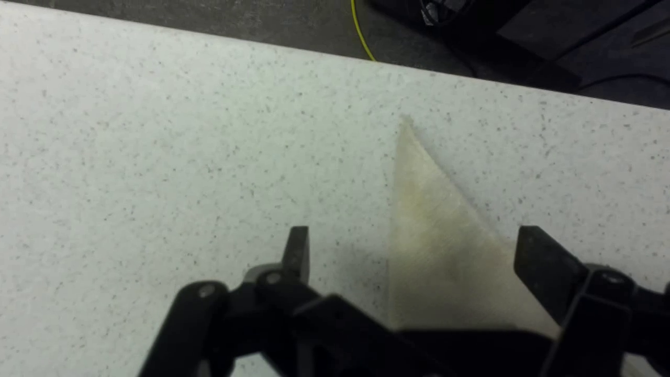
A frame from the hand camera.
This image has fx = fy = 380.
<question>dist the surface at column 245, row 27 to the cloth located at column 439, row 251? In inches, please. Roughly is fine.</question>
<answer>about 40 inches</answer>
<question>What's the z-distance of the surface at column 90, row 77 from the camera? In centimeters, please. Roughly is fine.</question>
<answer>about 21 centimeters</answer>
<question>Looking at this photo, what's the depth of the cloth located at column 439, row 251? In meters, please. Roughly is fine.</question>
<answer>about 0.20 meters</answer>
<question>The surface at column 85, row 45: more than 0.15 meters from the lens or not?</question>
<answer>yep</answer>
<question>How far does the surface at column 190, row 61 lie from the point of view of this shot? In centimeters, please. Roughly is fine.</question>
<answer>about 21 centimeters</answer>
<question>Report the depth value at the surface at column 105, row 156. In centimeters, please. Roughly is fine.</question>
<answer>about 22 centimeters</answer>
